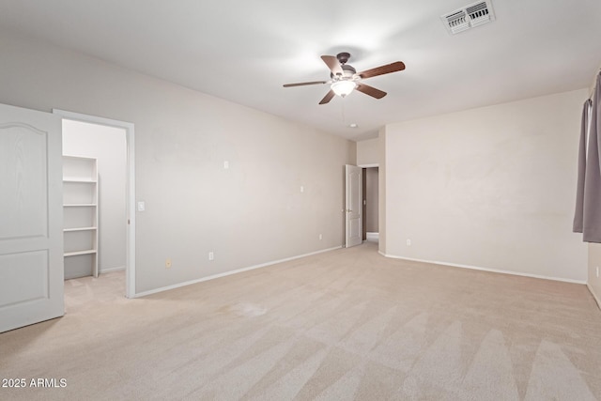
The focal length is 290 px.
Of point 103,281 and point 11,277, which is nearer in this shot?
point 11,277

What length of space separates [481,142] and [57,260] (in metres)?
6.03

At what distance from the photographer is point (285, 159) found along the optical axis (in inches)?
217

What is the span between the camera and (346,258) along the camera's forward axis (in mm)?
5676

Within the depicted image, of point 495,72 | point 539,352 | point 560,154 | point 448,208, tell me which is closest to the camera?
point 539,352

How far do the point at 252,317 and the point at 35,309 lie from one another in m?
2.05

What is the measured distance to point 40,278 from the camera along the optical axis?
2760 millimetres

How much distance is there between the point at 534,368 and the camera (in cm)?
202

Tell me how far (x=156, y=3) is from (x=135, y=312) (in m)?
2.90

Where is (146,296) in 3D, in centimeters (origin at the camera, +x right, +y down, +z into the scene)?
(-190, 118, 351)

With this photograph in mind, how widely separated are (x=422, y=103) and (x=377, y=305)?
3.26 meters

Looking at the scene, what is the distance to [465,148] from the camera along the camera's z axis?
16.3 feet

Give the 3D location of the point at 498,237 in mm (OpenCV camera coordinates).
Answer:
(3255, 603, 4707)

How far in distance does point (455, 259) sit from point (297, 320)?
363cm

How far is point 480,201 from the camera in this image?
16.0ft

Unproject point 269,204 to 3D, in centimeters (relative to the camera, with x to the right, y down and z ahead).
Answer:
(-57, 7, 520)

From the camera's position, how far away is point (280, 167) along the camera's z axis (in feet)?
17.8

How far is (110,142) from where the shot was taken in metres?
4.88

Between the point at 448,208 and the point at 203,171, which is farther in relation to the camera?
the point at 448,208

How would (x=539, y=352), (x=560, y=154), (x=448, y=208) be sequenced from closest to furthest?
(x=539, y=352)
(x=560, y=154)
(x=448, y=208)

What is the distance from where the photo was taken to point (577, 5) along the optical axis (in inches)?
88.3

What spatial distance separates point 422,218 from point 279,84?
3.64 meters

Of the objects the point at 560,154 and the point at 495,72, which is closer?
the point at 495,72
